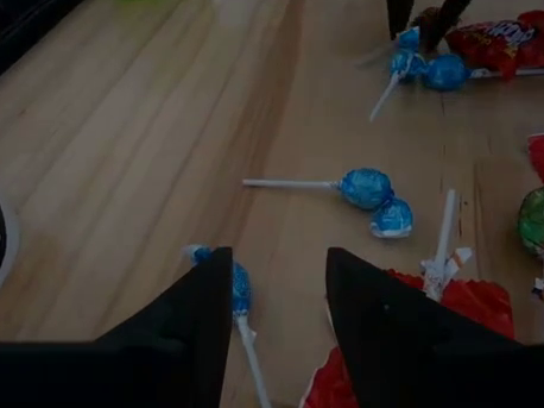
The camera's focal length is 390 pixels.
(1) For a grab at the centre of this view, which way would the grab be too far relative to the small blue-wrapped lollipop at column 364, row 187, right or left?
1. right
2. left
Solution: 2. left
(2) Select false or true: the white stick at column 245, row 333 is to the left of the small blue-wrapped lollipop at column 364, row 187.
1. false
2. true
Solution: 2. true
